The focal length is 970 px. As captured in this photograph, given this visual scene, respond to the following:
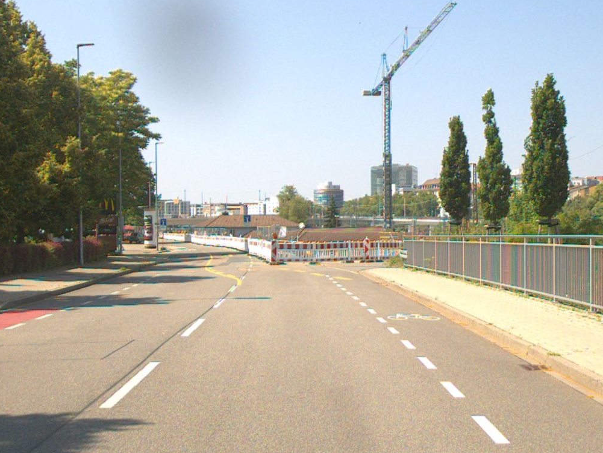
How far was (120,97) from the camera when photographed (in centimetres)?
7549

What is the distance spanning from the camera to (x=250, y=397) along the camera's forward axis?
928 centimetres

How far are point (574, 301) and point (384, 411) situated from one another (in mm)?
11060

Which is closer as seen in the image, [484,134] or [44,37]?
[484,134]

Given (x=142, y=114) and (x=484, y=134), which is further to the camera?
(x=142, y=114)

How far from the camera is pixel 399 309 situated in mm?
20071

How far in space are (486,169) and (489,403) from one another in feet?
84.7

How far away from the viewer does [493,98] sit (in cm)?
3396

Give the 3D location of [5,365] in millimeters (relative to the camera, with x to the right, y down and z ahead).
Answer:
(-3608, 1615, 12146)

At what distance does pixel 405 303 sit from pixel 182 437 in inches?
600

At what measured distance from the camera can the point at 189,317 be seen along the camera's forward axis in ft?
60.2

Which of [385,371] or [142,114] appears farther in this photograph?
[142,114]

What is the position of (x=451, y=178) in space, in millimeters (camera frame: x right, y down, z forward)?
(6368, -1956, 40930)

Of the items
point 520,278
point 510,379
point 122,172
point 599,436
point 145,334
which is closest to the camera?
point 599,436

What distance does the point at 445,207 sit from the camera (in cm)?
4111

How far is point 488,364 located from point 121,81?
69632 mm

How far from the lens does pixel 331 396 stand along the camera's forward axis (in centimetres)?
933

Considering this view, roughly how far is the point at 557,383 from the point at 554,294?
9.67 meters

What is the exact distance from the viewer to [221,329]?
16.0 metres

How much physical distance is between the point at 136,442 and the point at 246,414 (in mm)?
1383

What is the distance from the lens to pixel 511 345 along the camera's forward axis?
13810 mm

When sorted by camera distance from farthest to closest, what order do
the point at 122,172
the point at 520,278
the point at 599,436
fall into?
the point at 122,172, the point at 520,278, the point at 599,436

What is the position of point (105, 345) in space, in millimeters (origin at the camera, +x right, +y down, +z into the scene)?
(-2747, 1589, 13839)
